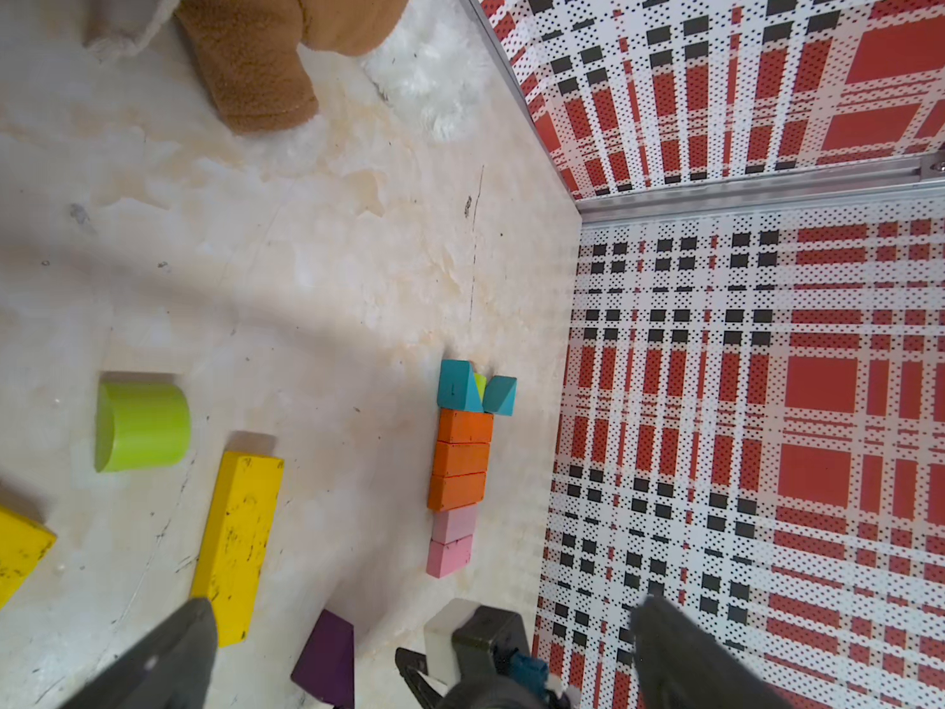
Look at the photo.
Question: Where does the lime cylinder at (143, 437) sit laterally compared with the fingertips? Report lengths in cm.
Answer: 11.3 centimeters left

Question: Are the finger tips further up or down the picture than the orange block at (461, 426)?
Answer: down

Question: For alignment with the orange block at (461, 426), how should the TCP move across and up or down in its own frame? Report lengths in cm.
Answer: 3.7 centimeters right, 13.1 centimeters down

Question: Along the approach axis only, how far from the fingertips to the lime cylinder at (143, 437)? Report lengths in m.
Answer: 0.082 meters

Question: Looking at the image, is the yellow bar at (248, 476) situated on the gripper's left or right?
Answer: left

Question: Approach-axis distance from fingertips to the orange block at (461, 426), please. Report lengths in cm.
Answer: 27.8 centimeters

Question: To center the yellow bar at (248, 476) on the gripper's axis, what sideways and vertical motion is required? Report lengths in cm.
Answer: 8.8 centimeters left, 5.2 centimeters down

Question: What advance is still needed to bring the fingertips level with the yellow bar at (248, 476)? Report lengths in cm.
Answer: 11.1 centimeters

